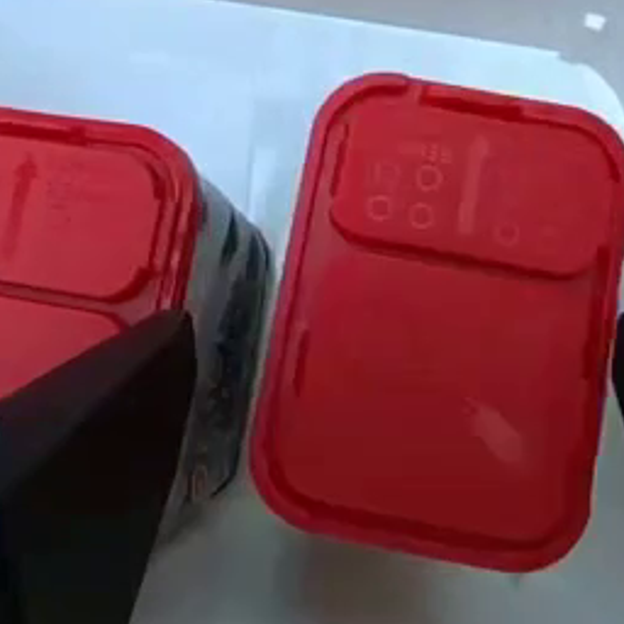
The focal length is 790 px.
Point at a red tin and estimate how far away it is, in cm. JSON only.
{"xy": [435, 320], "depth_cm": 10.7}
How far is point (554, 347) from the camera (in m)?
0.106
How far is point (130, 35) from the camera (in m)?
0.200
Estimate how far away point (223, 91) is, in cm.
19.8
